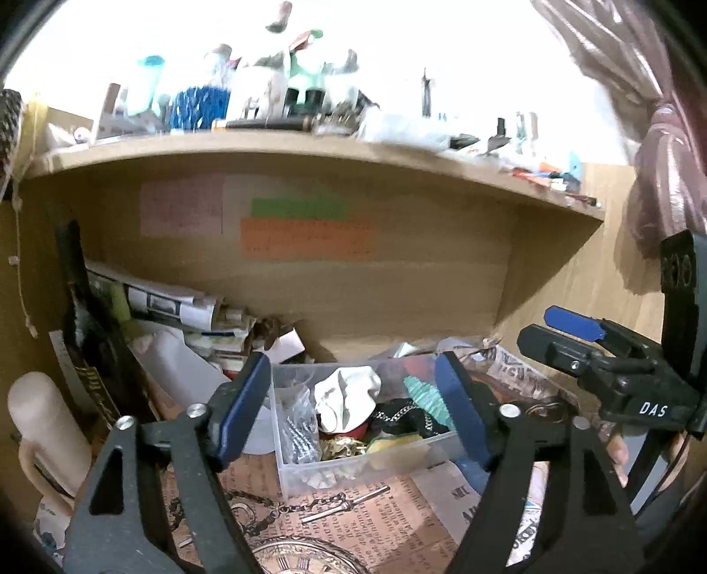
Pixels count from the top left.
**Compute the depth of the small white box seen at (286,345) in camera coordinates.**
Looks like 14.8 in.

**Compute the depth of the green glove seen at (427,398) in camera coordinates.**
Looks like 12.7 in.

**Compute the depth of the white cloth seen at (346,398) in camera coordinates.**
Looks like 11.7 in.

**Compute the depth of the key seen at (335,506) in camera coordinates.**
Looks like 8.5 in.

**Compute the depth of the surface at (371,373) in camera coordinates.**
Looks like 12.9 in.

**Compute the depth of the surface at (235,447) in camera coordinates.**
Looks like 2.7 in.

